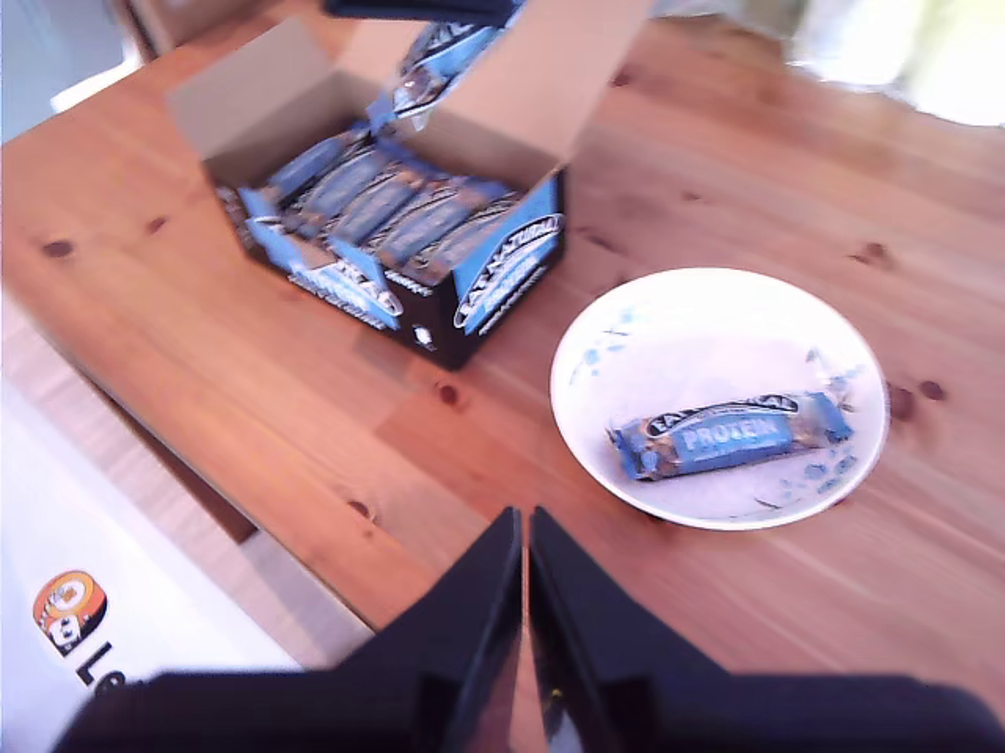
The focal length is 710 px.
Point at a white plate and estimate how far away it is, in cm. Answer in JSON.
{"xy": [679, 338], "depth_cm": 48.6}
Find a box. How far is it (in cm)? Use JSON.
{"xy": [274, 98], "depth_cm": 55.3}
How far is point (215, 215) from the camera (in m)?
0.624
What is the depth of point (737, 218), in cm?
56.7
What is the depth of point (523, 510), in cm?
42.9
